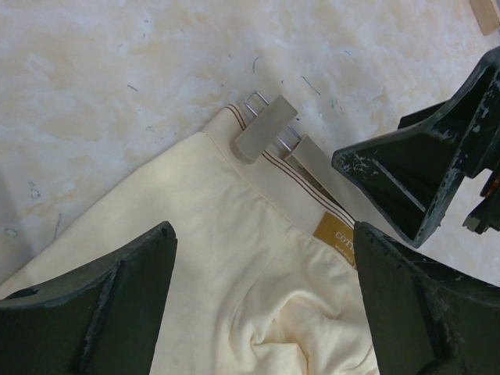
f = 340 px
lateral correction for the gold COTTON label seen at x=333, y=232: right
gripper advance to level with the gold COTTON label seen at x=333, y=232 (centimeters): 5.6
